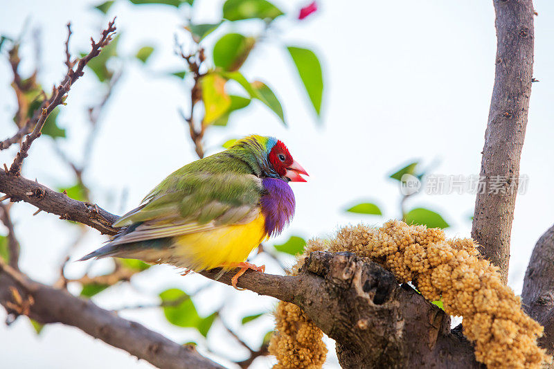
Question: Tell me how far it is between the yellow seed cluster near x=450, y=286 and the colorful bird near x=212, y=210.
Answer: 5.2 inches.

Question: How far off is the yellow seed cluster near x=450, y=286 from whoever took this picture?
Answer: 13.1 inches.

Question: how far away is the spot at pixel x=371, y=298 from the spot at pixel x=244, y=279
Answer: 2.7 inches.

